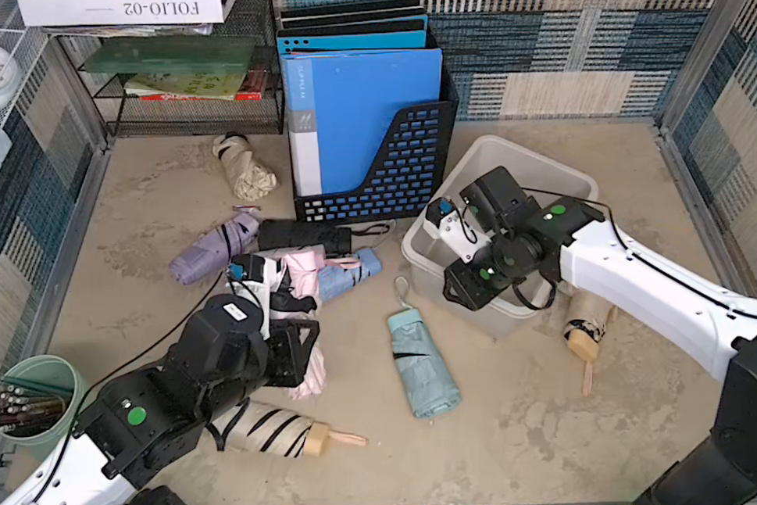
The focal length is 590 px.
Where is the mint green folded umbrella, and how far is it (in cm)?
(432, 387), 86.1 cm
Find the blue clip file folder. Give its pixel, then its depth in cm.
(344, 106), 91.9 cm
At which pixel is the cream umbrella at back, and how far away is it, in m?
(251, 179), 1.071 m
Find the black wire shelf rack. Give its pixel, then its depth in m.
(167, 53), 0.989 m
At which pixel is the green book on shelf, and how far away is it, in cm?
(223, 55), 102.4 cm
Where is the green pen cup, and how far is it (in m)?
(14, 401), 0.699 m
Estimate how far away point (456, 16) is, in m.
1.082
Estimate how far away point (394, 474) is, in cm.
81.8
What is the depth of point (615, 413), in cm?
86.3
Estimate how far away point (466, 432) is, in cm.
85.1
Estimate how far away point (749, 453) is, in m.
0.471
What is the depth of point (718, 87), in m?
1.098
